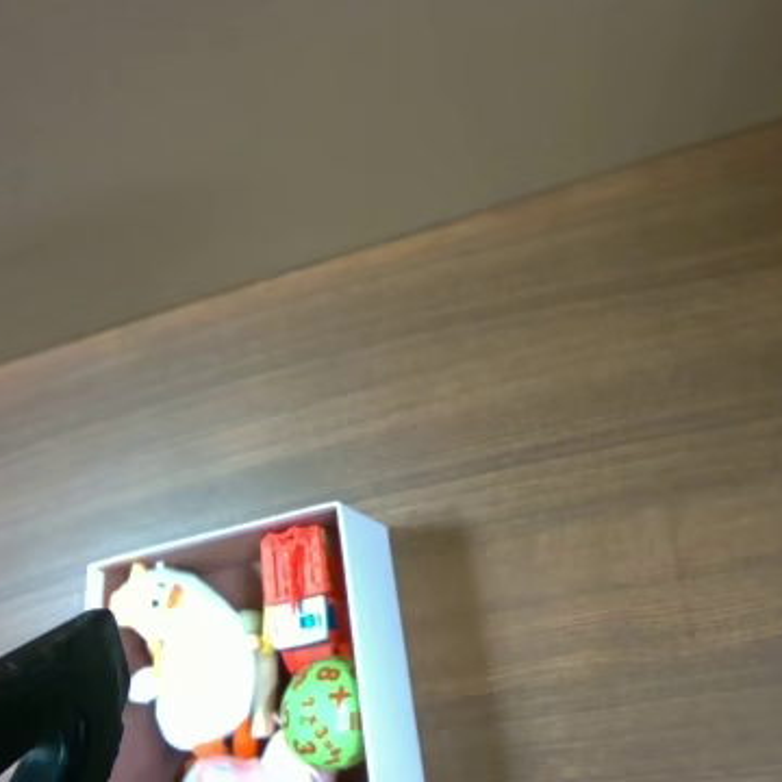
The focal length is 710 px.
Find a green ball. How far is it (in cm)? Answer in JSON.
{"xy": [320, 713], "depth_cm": 41.1}
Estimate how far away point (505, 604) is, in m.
0.50
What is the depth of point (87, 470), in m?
0.63
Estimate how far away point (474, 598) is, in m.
0.51
